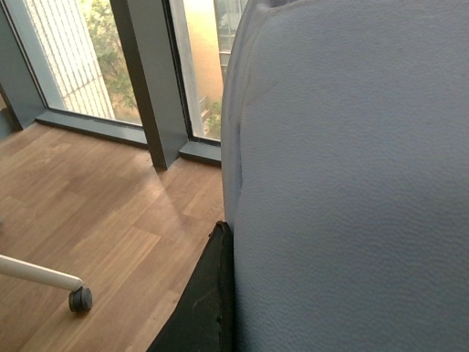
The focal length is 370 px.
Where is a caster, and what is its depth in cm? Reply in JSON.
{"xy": [79, 299], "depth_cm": 78.4}
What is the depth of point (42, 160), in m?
1.328
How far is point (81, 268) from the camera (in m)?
0.889
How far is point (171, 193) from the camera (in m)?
1.067
